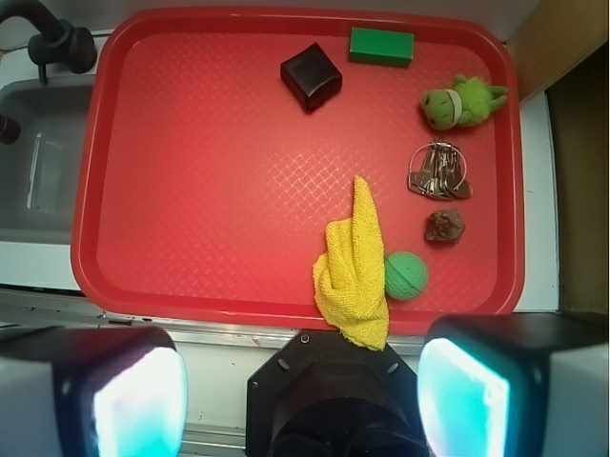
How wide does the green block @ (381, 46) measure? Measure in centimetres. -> approximately 3.6 centimetres
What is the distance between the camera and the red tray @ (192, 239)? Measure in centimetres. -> approximately 31.7 centimetres
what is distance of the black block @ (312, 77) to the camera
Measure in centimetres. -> approximately 31.0 centimetres
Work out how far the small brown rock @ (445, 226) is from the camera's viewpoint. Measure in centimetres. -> approximately 29.6 centimetres
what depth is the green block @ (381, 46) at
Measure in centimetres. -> approximately 31.9 centimetres
